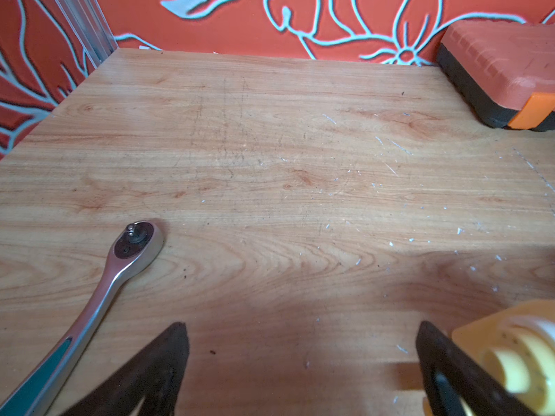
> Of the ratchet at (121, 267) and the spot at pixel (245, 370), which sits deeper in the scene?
the ratchet at (121, 267)
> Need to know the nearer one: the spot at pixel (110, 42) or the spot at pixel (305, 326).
the spot at pixel (305, 326)
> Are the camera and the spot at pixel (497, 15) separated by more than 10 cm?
yes
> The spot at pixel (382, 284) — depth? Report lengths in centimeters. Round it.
16 cm
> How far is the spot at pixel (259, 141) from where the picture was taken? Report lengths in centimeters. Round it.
26 cm
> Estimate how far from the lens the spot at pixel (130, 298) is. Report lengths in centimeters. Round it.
17 cm
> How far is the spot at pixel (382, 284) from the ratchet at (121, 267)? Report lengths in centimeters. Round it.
18 cm
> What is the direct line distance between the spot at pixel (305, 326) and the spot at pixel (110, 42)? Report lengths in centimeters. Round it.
48 cm
